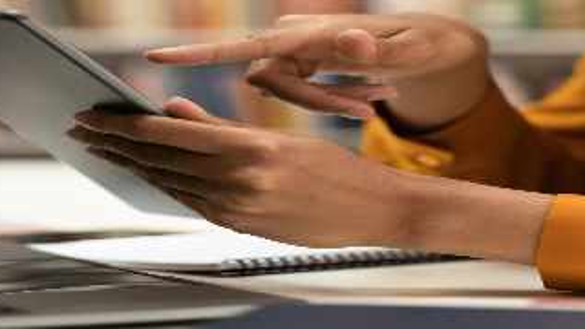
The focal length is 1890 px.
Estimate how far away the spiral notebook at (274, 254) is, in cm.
121.1
